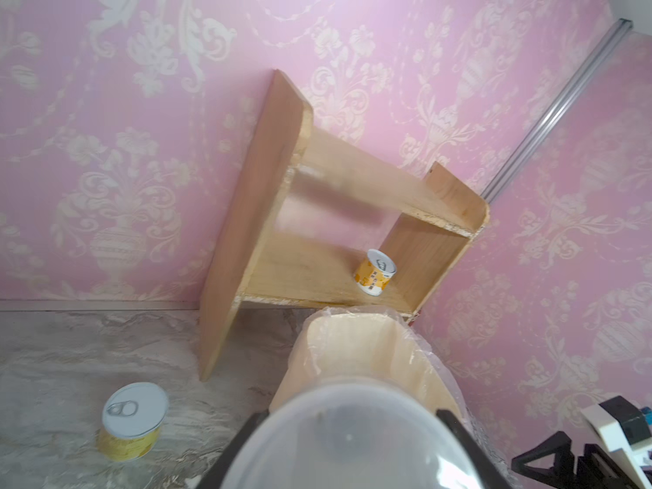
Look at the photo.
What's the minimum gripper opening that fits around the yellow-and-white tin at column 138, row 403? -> 7.5 cm
